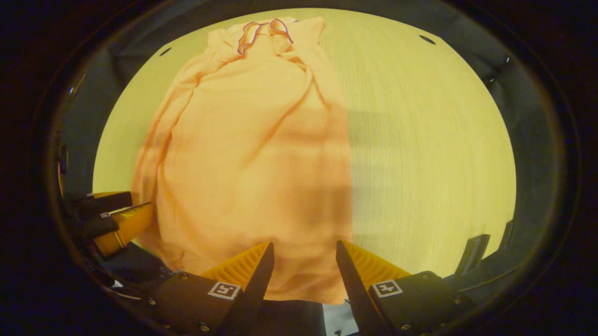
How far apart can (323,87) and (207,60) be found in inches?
9.83

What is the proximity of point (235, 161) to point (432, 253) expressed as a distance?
269 mm

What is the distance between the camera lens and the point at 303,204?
162mm

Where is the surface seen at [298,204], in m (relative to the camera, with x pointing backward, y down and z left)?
(-0.162, 0.041, 0.001)

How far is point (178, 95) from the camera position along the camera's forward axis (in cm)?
19.8

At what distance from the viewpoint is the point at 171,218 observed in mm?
163

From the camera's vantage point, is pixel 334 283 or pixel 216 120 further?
pixel 216 120

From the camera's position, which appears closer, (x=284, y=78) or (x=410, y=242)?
(x=410, y=242)

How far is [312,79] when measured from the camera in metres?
0.193

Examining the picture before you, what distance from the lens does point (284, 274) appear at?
0.146 meters

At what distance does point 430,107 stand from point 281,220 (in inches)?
10.48

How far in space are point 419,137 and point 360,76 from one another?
126 mm

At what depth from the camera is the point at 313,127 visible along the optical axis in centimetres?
18.0

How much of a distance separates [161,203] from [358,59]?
377mm

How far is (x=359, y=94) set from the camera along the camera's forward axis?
0.627 feet

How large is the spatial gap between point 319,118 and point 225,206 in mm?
150

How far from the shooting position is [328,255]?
0.149 metres

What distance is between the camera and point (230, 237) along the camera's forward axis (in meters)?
0.156

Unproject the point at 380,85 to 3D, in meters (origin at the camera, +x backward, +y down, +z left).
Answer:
(-0.193, -0.134, -0.114)

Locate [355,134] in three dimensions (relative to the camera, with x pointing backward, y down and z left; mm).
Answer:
(-178, -42, -62)

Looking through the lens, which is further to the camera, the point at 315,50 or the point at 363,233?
the point at 315,50
